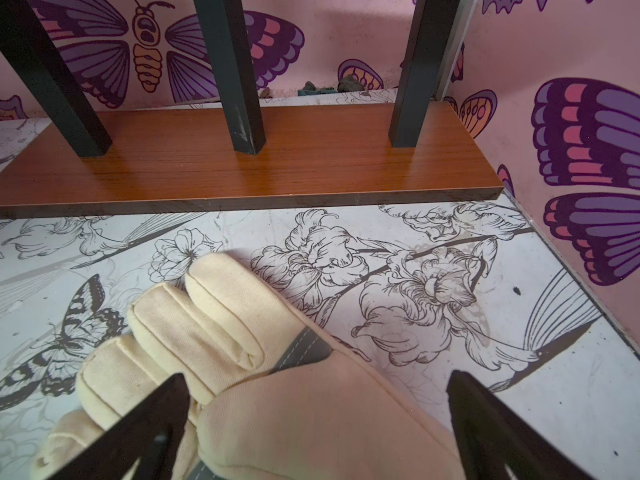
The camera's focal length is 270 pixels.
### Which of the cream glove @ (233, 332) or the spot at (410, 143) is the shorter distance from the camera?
The cream glove @ (233, 332).

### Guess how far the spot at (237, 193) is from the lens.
23.8 cm.

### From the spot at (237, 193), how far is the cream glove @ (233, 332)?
11.8 cm.

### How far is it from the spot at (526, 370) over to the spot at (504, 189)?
16.3 cm.

